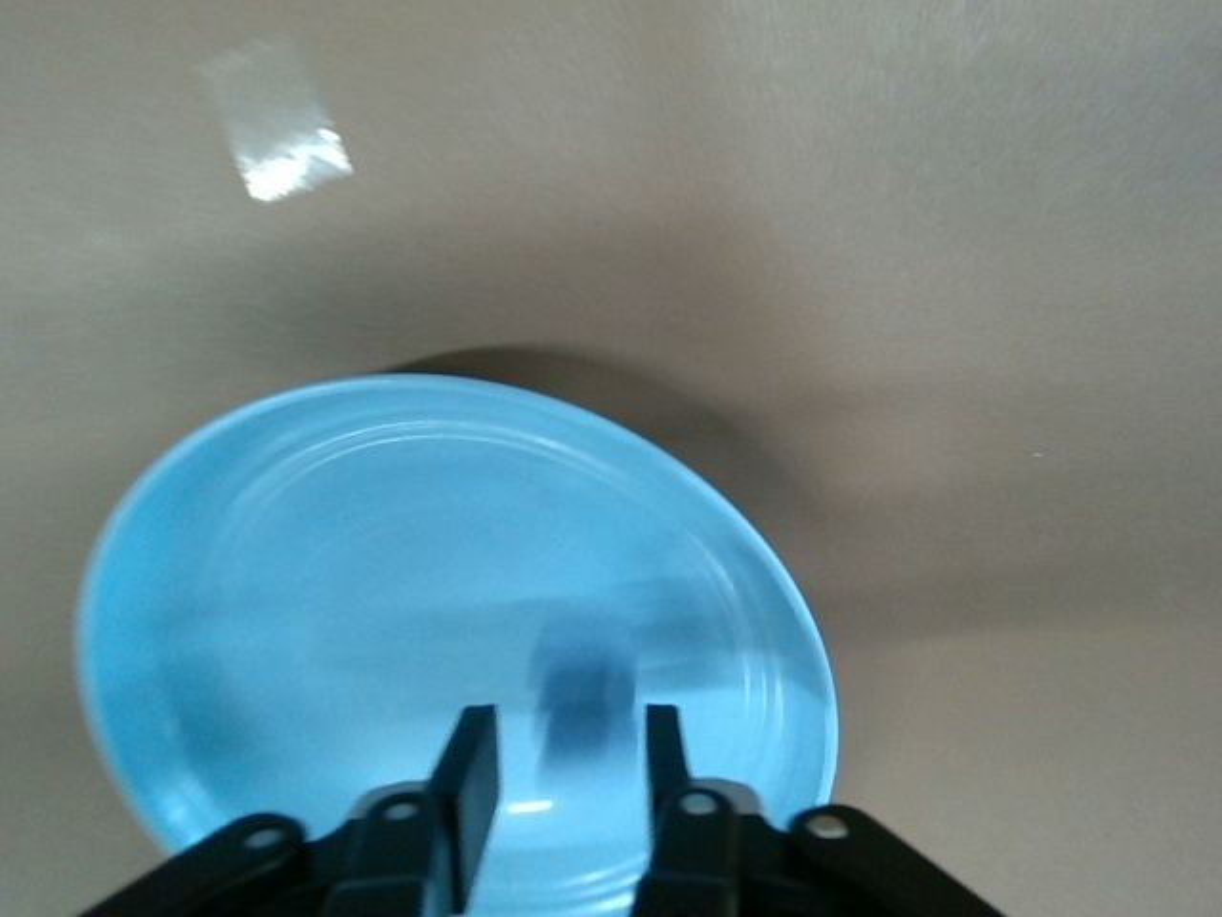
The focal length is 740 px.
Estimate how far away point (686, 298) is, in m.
0.17
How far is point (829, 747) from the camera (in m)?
0.19
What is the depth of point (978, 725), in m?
0.21
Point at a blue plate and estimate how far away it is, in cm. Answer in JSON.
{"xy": [371, 554], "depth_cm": 19.6}
